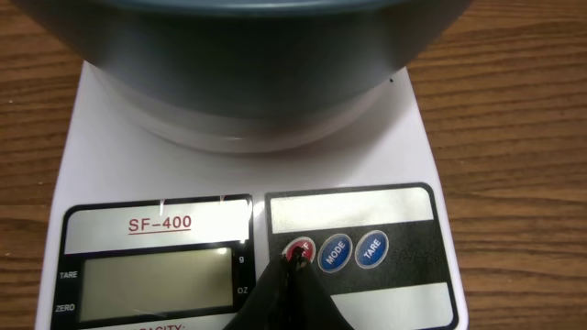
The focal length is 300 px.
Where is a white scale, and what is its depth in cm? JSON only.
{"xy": [176, 215], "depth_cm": 11.0}
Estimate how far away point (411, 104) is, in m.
0.138
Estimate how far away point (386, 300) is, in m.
0.108
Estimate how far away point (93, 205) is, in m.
0.109
